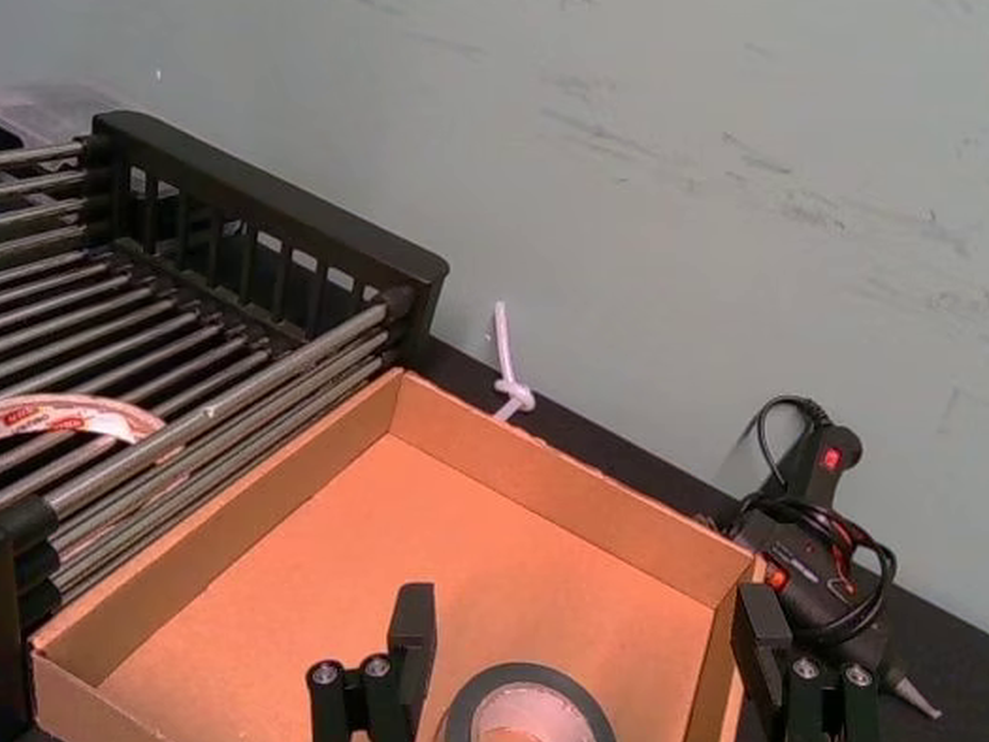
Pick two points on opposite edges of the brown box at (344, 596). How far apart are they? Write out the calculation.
True span ~ 26.9 cm
Opposite edges: (39, 634), (738, 548)
Span in the image = sqrt((738 - 39)**2 + (634 - 548)**2) = 704 px
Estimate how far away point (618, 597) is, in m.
0.348
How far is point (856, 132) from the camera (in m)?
0.348
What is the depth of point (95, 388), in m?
0.340
